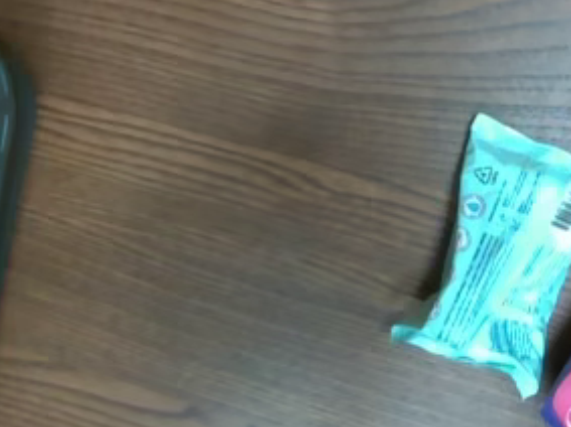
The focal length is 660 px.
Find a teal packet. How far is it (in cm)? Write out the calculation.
Location: (541, 200)
Opposite edges: (460, 360), (556, 149)
Apparent span = √((556 − 460)² + (360 − 149)²) = 232 px
True span ≈ 12.0 cm
Depth = focal length × true span / apparent span = 660 × 12.0 / 232 = 34.1 cm
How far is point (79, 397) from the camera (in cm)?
41.5
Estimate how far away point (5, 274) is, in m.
0.415
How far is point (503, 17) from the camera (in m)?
0.344
